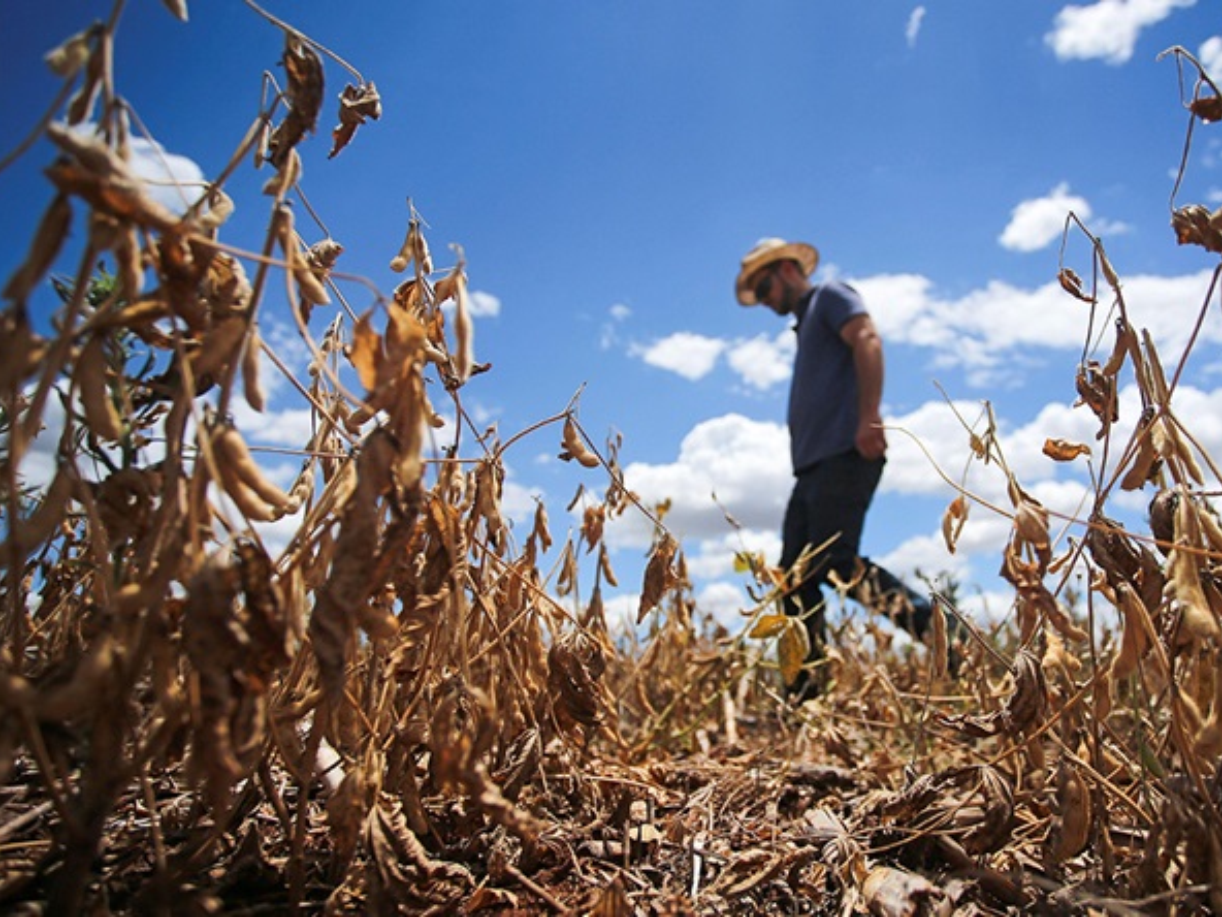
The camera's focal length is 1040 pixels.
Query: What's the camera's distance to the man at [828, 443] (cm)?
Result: Somewhere near 398.4 centimetres.
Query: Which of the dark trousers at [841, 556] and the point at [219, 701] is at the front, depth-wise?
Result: Should be the point at [219, 701].
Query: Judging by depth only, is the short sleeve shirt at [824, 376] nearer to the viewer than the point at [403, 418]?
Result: no
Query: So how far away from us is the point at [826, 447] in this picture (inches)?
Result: The depth is 157.0 inches.
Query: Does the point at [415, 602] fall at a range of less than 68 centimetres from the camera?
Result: no
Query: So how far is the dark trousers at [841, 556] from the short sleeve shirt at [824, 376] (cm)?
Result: About 75.3 centimetres apart.
